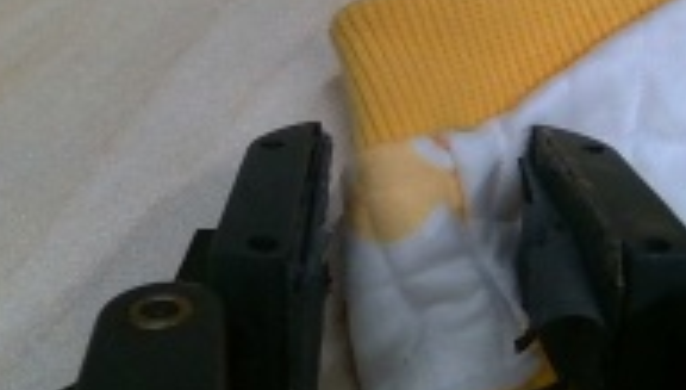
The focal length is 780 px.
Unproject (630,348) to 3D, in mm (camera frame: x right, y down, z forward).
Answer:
(26, 14, 70)

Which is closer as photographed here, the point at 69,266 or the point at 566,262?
the point at 566,262

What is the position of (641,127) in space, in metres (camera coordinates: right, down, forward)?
(0.036, -0.008, 0.093)

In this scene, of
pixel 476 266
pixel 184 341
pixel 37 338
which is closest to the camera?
pixel 184 341

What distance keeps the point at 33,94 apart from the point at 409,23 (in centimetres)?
6.1

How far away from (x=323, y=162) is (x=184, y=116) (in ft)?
0.11

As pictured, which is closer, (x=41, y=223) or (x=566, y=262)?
(x=566, y=262)

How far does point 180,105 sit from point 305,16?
0.03 meters

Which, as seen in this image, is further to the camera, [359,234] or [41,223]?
[41,223]

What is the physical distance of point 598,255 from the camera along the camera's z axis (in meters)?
0.07

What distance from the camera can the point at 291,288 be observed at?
7.3 centimetres

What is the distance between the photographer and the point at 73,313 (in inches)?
4.31

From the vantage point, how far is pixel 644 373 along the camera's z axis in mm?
71

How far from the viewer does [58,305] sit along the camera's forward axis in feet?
0.36

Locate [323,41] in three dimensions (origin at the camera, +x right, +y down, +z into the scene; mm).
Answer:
(-3, -25, 125)

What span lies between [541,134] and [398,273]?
0.02 meters

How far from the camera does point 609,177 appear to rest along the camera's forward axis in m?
0.08

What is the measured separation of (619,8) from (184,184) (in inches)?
2.59

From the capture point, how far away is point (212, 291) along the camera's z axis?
7.3 cm

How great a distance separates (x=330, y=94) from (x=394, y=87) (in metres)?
0.03

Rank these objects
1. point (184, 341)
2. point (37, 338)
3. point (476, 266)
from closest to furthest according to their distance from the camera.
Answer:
point (184, 341) → point (476, 266) → point (37, 338)

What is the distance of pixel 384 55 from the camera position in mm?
96

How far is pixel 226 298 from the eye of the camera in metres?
0.07
